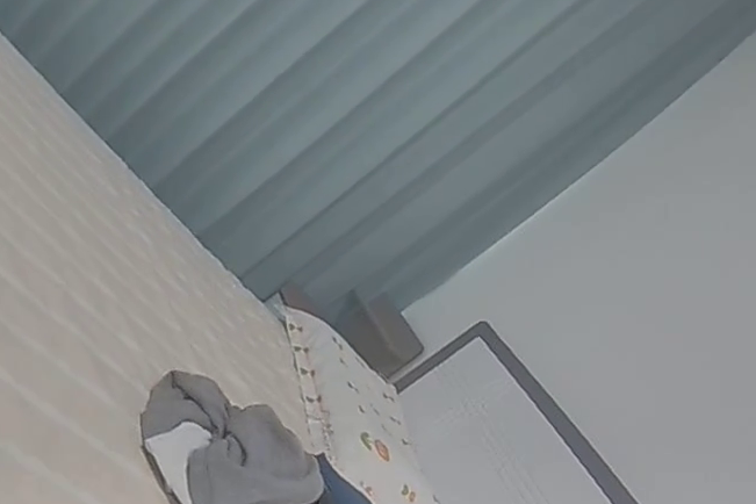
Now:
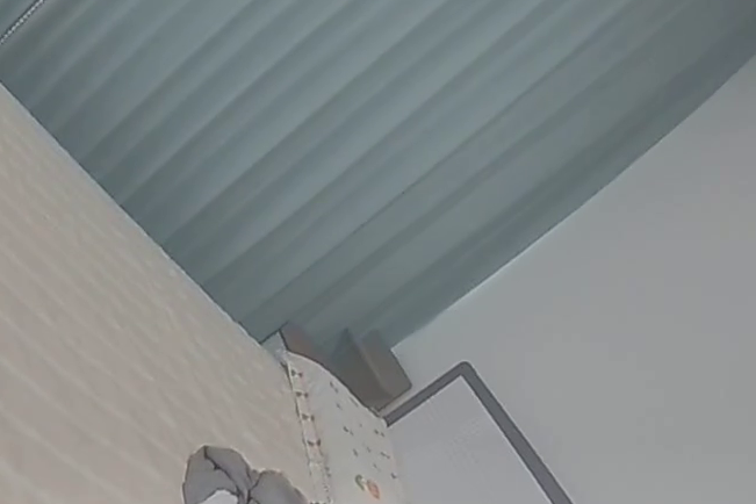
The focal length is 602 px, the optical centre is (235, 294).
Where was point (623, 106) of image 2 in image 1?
[646, 51]
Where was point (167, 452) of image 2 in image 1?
[125, 375]
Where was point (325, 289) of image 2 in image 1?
[328, 245]
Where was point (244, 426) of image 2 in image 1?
[229, 367]
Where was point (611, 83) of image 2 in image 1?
[633, 25]
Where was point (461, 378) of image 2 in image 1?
[479, 338]
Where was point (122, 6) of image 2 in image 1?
out of view
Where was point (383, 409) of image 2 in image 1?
[393, 374]
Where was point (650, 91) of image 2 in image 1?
[674, 36]
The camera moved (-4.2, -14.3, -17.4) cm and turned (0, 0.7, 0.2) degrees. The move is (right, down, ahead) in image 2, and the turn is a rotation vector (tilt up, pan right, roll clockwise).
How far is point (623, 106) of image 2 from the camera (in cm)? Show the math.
Match in image 1: (646, 51)
Lens distortion: too large to triangulate
Depth by eye ≈ 187.9 cm
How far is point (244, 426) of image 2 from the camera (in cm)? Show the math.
Match in image 1: (229, 367)
Lens distortion: small
Corrected for the turn = (229, 367) rotated by (0, -0.7, -0.2) degrees = (222, 367)
Shift in y = 367 - 426 = -59 px
Pixels from centre = 367 - 294 = 73 px
Depth = (focal length * move down - pixels from centre * move ahead) / shift = (602 * (-14.3) - 73 * (-17.4)) / (-59) = (-8608.6 - (-1270.2)) / (-59) = -7338.4 / (-59) = 124.4 cm
